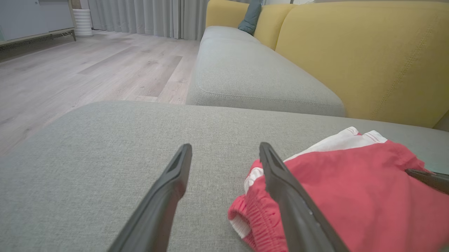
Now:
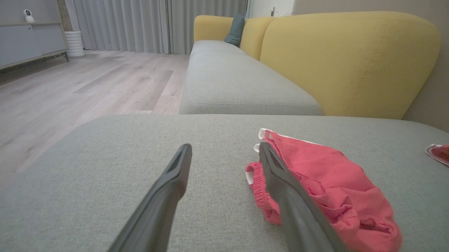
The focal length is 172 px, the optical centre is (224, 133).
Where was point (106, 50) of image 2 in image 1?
[114, 31]
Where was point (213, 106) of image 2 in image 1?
[225, 97]
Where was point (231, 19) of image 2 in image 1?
[247, 5]
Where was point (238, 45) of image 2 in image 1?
[252, 33]
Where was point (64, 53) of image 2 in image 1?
[72, 31]
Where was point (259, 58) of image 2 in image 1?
[274, 49]
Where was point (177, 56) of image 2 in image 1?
[187, 41]
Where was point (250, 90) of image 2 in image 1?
[267, 82]
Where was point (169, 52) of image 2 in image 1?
[179, 37]
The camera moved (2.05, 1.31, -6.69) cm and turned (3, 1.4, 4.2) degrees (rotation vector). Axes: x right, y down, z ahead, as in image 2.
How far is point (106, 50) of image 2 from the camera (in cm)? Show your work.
In image 1: (114, 31)
Lens distortion: small
With the camera's turn undone = (114, 31) rotated by (-3, -1.4, -4.2) degrees = (104, 50)
Parallax in x = 104 - 106 = -2 px, too small to triangulate
Depth: about 320.5 cm
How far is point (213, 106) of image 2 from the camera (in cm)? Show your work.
In image 1: (225, 97)
Lens distortion: small
With the camera's turn undone = (225, 97) rotated by (-3, -1.4, -4.2) degrees = (219, 106)
Parallax in x = 219 - 213 = 6 px, too small to triangulate
Depth: about 59.6 cm
